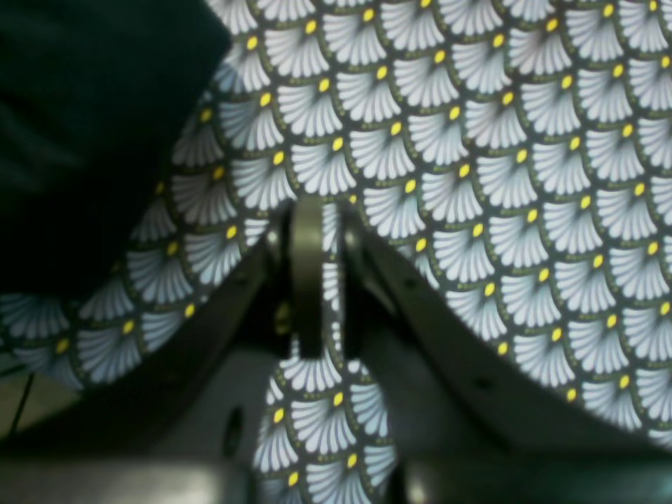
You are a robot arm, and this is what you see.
- From the spot at pixel (458, 98), how far is the spot at pixel (253, 126), in millimetres?
- 96 millimetres.
- how far away is the spot at pixel (458, 98) from the camera in this shot
Give it in millimetres.
- 181 millimetres.
- How long would a straight line from the spot at pixel (498, 196) to the spot at pixel (584, 274) be, in millimetres?
- 55 millimetres.
- Please give distance of the spot at pixel (247, 197) from the spot at pixel (357, 164). Give it in millimetres.
- 53 millimetres.
